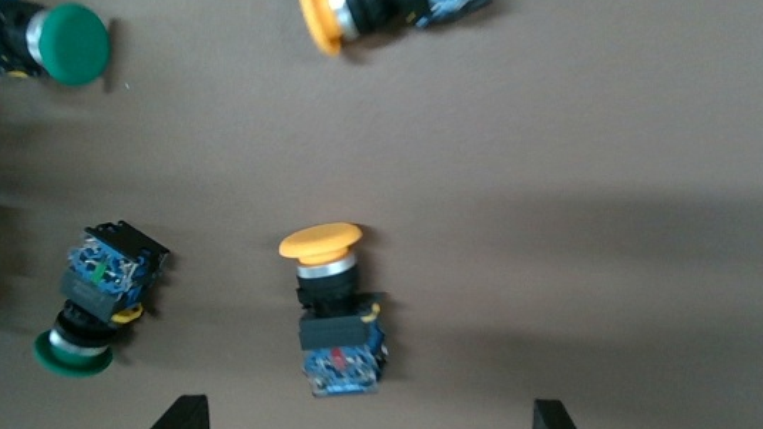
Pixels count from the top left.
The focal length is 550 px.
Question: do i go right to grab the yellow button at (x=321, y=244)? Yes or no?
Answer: No

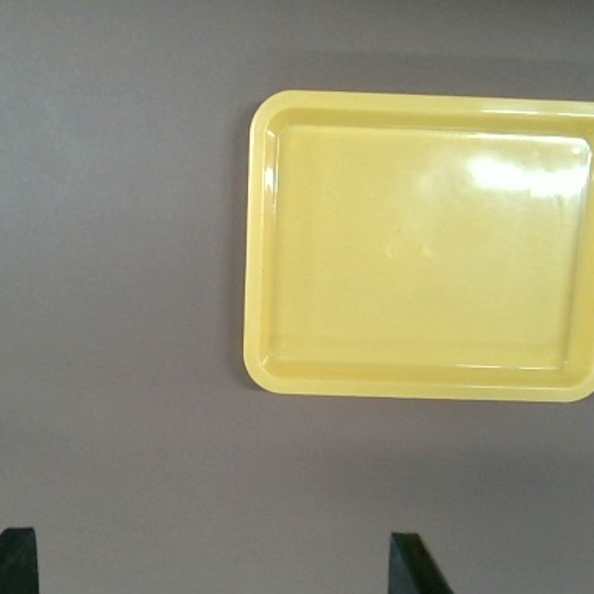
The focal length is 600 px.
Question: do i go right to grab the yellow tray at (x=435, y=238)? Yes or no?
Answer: Yes

